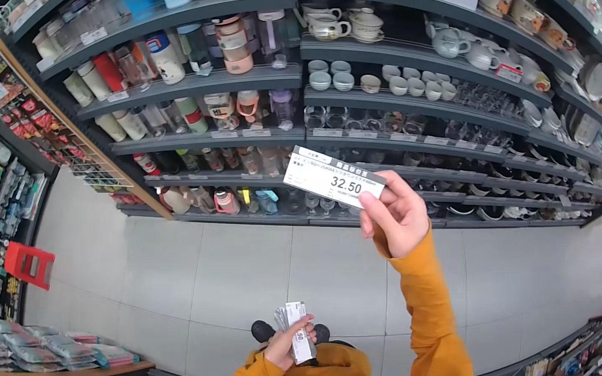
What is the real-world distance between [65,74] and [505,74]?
149.4cm

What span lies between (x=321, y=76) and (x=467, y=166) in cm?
82.5

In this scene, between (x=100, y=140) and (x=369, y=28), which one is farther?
(x=100, y=140)

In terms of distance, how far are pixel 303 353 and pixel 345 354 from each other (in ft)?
0.631

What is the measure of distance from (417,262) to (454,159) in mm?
960

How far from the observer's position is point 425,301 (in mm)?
289

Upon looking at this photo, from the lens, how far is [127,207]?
163.1 cm

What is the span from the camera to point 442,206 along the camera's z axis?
4.603 ft

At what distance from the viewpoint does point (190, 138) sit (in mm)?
949

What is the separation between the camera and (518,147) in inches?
34.47

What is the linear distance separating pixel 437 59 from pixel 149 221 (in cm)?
194.7

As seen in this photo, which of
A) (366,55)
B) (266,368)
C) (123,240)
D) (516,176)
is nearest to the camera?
(266,368)

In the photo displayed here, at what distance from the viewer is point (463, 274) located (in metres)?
1.820

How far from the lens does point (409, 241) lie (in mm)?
248

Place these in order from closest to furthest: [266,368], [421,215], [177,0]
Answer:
[421,215], [266,368], [177,0]

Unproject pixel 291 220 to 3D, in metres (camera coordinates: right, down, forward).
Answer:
(-0.056, 0.198, 1.591)

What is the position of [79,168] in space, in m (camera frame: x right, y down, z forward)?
(-1.222, -0.136, 1.046)

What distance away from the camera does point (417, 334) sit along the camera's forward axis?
0.333 metres

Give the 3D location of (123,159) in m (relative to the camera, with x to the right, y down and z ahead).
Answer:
(-0.882, -0.163, 1.070)

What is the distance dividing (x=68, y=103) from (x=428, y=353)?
51.08 inches

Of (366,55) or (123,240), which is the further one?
(123,240)

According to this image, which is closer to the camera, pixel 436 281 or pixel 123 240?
pixel 436 281

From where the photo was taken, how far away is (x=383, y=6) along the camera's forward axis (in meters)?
0.668
